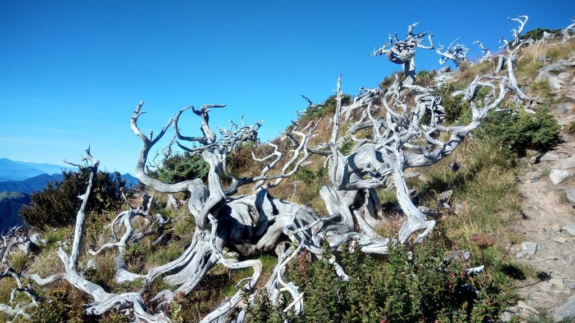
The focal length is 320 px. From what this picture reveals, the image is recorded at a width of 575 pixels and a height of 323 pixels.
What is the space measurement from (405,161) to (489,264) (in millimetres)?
2066

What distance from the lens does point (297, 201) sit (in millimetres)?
7211

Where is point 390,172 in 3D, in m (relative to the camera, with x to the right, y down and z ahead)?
(1.55, 0.16, 4.84)

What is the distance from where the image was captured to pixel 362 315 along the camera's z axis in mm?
2371

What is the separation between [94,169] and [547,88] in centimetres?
1121

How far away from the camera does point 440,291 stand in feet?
8.79

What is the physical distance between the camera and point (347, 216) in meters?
5.31

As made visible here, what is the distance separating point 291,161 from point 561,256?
3.94m

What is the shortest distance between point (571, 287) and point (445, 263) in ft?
6.57

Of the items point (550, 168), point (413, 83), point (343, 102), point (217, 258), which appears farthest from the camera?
point (343, 102)

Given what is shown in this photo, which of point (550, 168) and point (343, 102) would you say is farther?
point (343, 102)

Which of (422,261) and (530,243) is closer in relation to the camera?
(422,261)

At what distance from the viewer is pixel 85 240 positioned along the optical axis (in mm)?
6789

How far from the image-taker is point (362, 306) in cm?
241

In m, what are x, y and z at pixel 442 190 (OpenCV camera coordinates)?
(3.17, 0.60, 6.57)

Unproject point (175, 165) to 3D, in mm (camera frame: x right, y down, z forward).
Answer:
(-3666, 119, 10539)

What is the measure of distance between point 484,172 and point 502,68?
27.6ft

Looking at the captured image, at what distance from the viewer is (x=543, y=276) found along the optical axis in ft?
12.9

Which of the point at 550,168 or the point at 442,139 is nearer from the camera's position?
the point at 550,168

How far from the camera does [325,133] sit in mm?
12594

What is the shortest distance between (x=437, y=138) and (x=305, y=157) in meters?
5.10

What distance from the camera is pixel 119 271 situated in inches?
182

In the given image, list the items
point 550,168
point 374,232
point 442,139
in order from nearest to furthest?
point 374,232 → point 550,168 → point 442,139
